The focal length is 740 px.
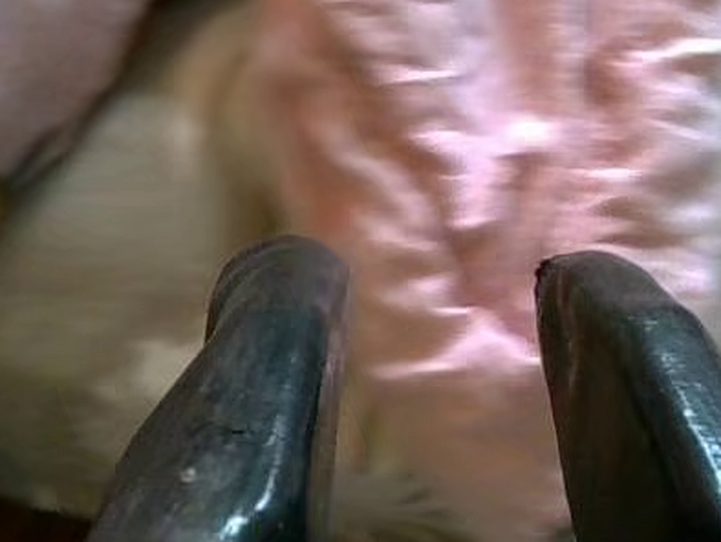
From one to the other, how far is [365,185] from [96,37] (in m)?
0.100

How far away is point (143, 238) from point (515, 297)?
0.117m

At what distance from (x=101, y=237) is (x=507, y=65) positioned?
0.135 meters

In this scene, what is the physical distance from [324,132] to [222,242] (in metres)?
0.053

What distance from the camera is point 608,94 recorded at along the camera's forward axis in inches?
7.85

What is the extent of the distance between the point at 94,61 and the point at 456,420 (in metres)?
0.153

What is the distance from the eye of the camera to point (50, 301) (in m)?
0.237

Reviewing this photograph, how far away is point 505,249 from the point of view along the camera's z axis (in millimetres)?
192

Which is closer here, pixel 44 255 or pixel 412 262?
pixel 412 262

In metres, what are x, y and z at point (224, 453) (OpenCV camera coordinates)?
(-0.011, 0.014, 0.058)

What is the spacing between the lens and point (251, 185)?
22.7 centimetres

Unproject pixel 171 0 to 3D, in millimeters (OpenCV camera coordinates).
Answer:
(-66, -94, 253)

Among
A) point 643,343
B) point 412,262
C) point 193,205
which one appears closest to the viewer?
point 643,343

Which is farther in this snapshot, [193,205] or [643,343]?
[193,205]

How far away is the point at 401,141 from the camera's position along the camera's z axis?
7.55 inches

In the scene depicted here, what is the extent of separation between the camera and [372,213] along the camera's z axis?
194 millimetres

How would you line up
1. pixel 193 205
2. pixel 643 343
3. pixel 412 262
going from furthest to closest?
pixel 193 205 → pixel 412 262 → pixel 643 343

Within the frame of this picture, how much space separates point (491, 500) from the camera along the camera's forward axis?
0.193 meters

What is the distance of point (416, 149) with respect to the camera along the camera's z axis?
0.192m

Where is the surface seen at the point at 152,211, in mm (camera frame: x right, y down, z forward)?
(-65, -19, 233)

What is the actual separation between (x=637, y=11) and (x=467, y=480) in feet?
0.461

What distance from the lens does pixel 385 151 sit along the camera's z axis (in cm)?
19.3

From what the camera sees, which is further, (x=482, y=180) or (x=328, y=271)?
(x=482, y=180)
